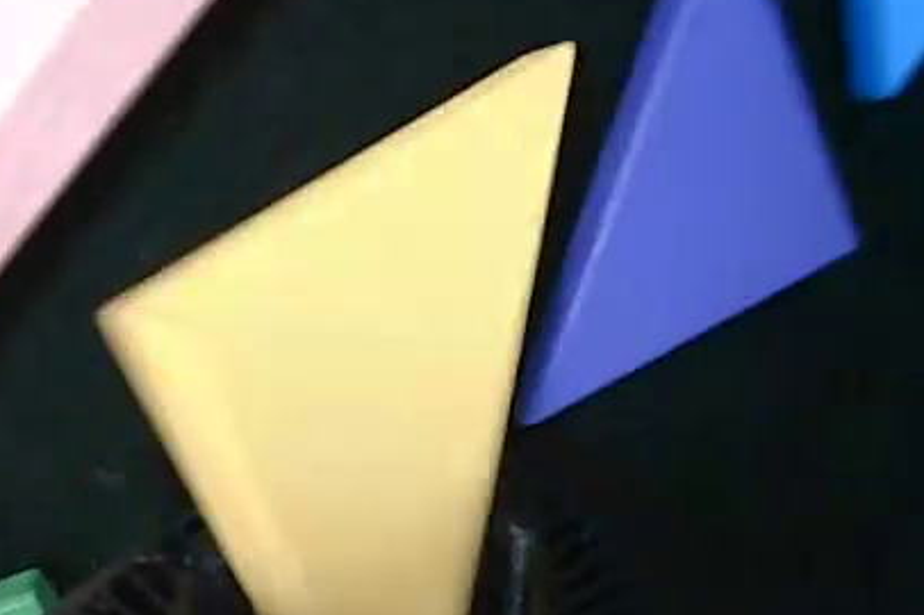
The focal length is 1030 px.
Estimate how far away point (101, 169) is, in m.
0.129
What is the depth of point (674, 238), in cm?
13.5
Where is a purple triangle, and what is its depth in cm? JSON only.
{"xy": [708, 203], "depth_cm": 13.4}
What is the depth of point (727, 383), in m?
0.147
